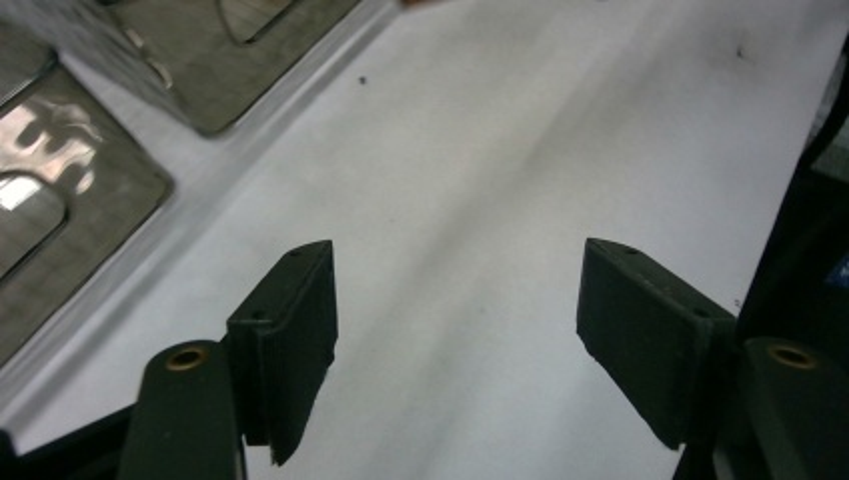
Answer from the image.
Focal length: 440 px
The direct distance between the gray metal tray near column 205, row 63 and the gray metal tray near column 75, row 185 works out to 6.9 centimeters.
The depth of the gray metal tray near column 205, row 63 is 18.2 centimeters.
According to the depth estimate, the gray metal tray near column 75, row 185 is 15.5 centimeters from the camera.
